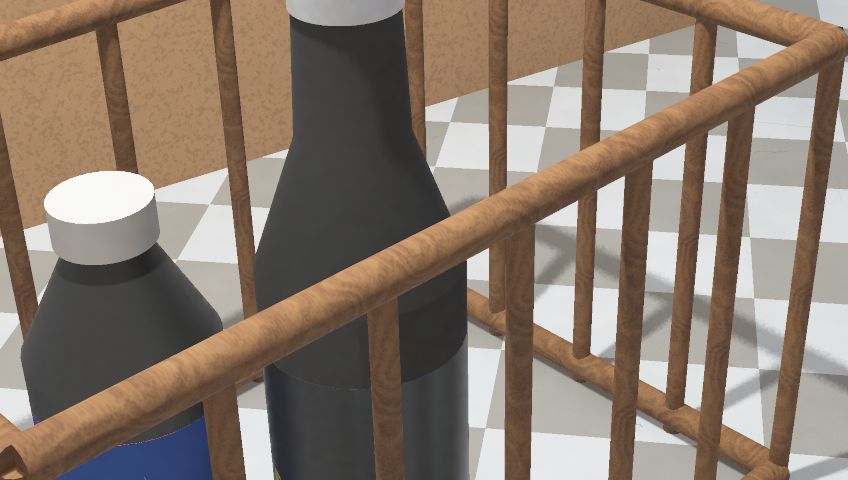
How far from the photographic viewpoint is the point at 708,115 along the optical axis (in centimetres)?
38.2

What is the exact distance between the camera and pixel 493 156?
559mm

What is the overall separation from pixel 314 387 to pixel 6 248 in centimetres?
14.5

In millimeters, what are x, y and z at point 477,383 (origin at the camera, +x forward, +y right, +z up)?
(574, 22, -58)

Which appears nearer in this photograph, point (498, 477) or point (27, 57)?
point (498, 477)

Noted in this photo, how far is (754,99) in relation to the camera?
0.396 m

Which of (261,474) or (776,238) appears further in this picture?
(776,238)

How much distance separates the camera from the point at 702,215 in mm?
687

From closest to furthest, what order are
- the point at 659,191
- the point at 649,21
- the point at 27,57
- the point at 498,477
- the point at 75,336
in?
1. the point at 75,336
2. the point at 498,477
3. the point at 27,57
4. the point at 659,191
5. the point at 649,21

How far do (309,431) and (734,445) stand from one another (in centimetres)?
19.4

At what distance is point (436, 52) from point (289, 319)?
0.504m

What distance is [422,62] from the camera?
576mm

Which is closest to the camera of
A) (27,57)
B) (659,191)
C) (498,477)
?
(498,477)

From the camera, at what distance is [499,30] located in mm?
531

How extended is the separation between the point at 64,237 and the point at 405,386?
101 millimetres

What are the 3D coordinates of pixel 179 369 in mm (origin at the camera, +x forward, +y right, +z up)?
(283, -49, -26)

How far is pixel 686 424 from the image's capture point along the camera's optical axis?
0.533 metres

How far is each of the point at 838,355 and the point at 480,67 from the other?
0.992 ft

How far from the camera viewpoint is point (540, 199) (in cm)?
34.3

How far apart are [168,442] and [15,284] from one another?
110 mm

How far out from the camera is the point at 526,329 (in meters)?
0.362

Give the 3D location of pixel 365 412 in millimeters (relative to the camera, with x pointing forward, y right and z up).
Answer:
(386, -16, -47)

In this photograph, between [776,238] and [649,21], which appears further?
[649,21]
